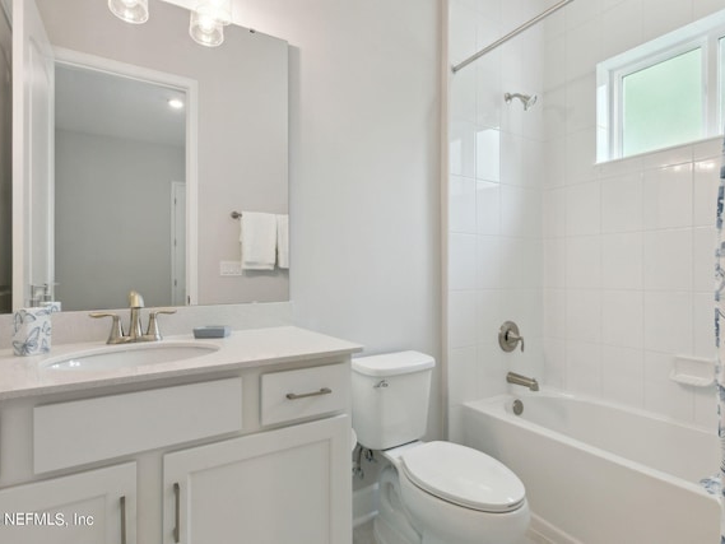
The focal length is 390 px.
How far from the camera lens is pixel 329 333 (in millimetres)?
1654

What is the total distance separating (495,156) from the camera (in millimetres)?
2156

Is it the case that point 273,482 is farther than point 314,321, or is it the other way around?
point 314,321

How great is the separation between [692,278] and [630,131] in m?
0.88

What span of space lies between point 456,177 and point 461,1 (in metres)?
0.92

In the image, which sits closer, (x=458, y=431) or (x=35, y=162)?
(x=35, y=162)

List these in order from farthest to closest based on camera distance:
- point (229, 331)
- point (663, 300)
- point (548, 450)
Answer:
1. point (663, 300)
2. point (548, 450)
3. point (229, 331)

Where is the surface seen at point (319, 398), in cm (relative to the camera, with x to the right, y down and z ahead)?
(-12, 34, 105)

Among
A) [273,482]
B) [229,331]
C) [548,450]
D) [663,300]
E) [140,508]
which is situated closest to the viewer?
[140,508]

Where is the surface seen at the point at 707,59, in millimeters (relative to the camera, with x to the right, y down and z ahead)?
(1616, -996, 1833)

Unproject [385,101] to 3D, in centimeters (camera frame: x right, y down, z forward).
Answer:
(11, -79, 180)

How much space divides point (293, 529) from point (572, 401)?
1737 mm

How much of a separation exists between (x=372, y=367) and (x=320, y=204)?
0.70 meters

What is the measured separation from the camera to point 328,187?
1.65 metres

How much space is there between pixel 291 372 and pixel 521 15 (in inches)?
96.7

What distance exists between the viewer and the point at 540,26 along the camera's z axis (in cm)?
241

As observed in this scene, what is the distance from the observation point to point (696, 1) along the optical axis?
5.94 ft

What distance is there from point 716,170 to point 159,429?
2.30 meters

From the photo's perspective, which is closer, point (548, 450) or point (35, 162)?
point (35, 162)

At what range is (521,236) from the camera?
7.56ft

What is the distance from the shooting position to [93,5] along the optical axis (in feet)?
3.98

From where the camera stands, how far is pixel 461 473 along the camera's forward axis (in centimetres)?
134

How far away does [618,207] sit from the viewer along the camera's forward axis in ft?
6.80
